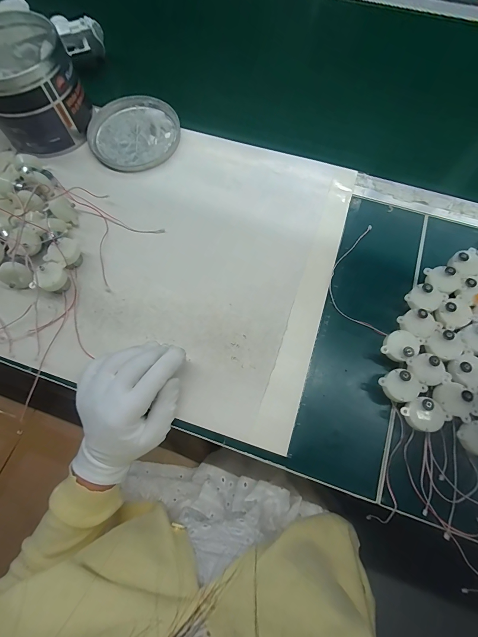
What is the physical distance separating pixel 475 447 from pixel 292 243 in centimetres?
28.3

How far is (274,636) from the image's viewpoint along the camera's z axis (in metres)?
0.185

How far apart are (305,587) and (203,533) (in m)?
0.098

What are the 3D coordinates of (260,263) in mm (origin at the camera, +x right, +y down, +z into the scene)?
(27, -69, 371)

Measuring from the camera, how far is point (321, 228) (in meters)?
0.383

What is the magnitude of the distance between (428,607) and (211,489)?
73.1 centimetres

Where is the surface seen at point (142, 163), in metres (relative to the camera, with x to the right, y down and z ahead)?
(-0.135, -0.218, 0.419)

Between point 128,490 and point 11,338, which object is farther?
point 128,490

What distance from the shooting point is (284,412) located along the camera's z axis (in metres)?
0.312

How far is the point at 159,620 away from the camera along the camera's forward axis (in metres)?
0.194

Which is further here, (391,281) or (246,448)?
(391,281)

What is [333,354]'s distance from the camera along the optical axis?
1.094 feet

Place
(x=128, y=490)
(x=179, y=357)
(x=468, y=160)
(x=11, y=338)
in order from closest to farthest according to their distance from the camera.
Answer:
1. (x=179, y=357)
2. (x=11, y=338)
3. (x=128, y=490)
4. (x=468, y=160)

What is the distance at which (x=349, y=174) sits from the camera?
40.9 centimetres

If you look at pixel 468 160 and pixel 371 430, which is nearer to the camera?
pixel 371 430

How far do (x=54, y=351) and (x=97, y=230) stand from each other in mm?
161

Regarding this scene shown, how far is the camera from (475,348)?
0.306 metres

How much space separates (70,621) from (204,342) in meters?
0.232

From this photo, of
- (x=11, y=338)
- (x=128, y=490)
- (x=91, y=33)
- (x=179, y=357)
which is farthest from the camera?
(x=91, y=33)

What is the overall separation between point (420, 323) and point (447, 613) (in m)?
0.778

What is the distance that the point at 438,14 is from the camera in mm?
569

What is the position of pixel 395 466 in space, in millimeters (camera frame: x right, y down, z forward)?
(155, 146, 294)

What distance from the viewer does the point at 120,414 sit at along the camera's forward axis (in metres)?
0.275
